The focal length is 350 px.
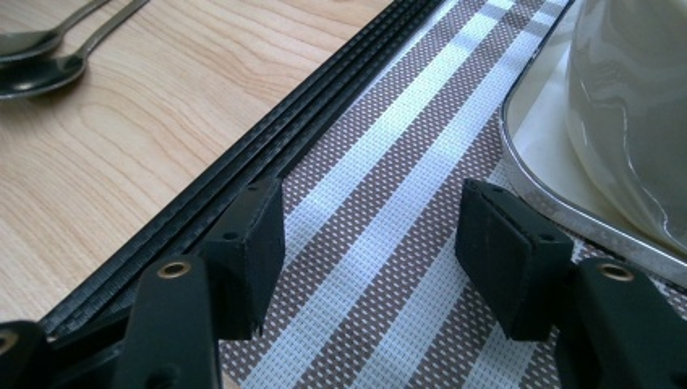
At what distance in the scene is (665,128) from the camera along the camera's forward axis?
68 mm

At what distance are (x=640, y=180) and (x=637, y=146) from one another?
0.010m

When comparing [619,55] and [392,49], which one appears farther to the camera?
[392,49]

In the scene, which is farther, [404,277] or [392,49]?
[392,49]

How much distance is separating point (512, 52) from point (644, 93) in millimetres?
92

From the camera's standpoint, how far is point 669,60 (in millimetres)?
62

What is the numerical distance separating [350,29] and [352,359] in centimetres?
13.8

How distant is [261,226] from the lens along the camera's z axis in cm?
7.4

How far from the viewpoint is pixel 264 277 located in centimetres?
7.5

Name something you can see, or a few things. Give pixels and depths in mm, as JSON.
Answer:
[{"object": "black chopsticks", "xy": [268, 153], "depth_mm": 125}]

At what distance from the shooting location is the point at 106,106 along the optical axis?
5.63 inches

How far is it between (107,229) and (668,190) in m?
0.155

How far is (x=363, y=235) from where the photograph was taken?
111 mm

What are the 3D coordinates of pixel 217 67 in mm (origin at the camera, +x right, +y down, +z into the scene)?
(-54, -55, 153)

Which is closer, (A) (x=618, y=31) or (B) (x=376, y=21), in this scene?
(A) (x=618, y=31)

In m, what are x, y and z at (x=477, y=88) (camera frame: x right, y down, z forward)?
(0.054, -0.043, 0.142)

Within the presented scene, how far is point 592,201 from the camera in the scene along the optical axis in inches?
4.39

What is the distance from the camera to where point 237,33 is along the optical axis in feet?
0.538
